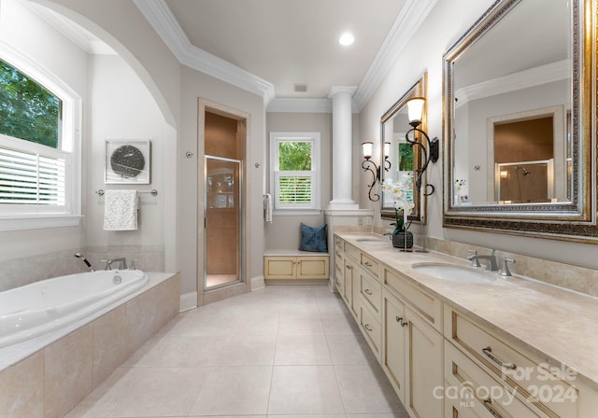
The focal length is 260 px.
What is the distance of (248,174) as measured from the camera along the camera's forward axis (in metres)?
3.68

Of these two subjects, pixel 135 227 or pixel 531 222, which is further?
pixel 135 227

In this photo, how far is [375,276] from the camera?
6.16 feet

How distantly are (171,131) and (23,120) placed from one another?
1.20m

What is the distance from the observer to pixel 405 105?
260 cm

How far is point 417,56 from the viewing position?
7.73 feet

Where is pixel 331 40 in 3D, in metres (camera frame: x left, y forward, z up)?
(-0.35, 2.87, 1.86)

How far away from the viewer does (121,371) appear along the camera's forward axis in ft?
6.27

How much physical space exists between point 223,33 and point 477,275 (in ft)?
10.3

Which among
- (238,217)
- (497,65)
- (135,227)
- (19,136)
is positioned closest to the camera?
(497,65)

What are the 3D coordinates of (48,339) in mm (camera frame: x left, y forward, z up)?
(1399, 1456, -727)

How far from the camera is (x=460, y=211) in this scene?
1.72 meters

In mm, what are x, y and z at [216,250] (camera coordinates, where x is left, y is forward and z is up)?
(1163, 3670, -585)

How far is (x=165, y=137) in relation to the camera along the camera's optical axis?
3029 millimetres

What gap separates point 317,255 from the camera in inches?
157

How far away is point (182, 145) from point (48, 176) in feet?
4.20

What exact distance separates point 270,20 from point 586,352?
122 inches

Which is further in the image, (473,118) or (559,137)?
(473,118)

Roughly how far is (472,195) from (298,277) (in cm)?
284

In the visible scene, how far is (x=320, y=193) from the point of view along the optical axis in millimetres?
4469

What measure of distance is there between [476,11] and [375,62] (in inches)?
69.2

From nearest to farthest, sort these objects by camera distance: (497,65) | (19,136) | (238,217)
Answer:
1. (497,65)
2. (19,136)
3. (238,217)
